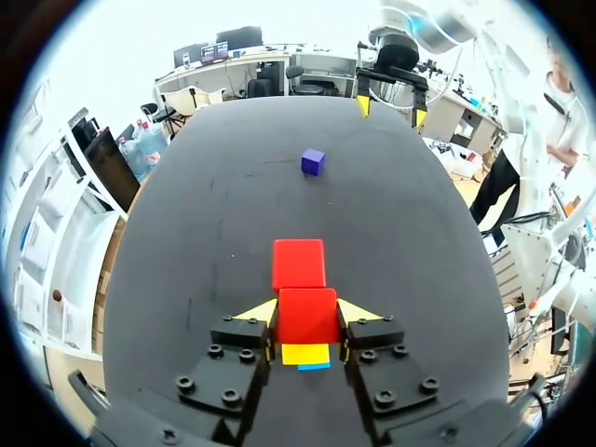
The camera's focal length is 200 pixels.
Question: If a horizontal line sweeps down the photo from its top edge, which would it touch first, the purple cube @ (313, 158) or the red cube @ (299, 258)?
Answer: the purple cube

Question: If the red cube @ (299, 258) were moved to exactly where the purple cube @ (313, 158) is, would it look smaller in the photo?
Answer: yes

